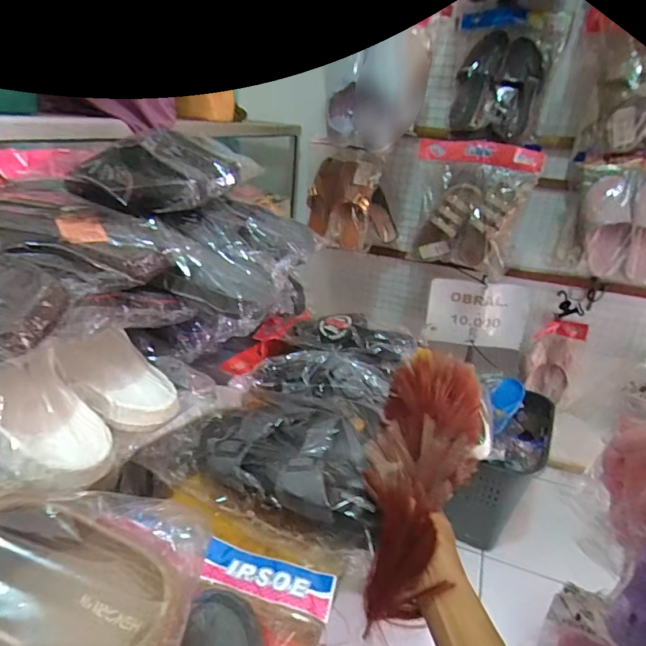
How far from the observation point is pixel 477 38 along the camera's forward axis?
128.5 centimetres

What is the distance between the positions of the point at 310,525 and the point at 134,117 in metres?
0.76

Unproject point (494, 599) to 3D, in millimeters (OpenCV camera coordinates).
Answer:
(476, 768, 1242)

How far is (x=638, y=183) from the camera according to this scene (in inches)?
45.37

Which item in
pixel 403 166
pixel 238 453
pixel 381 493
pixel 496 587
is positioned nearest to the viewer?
pixel 381 493

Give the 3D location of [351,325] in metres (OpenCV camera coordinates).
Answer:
(0.054, 0.005, 0.840)

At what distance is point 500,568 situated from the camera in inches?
48.85

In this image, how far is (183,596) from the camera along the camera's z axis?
0.28 meters

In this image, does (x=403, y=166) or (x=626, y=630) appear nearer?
(x=626, y=630)

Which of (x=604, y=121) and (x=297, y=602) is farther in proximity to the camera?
(x=604, y=121)

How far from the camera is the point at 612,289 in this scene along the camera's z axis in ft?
4.60

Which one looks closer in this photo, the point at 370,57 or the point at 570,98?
the point at 370,57

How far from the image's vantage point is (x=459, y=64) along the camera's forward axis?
52.70 inches

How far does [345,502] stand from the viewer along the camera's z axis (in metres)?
0.48

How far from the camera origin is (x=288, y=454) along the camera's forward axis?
52.4 cm

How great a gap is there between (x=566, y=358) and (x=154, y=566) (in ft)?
4.94

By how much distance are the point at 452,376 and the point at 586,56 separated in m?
1.17

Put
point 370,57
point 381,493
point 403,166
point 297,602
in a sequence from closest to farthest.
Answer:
point 297,602 < point 381,493 < point 370,57 < point 403,166

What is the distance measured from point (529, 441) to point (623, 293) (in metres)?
0.58

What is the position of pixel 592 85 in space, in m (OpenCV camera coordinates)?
(0.733, -0.645, 1.216)

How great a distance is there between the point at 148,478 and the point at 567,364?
1.39m

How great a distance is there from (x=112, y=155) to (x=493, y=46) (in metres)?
1.13

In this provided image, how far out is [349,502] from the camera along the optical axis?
480mm
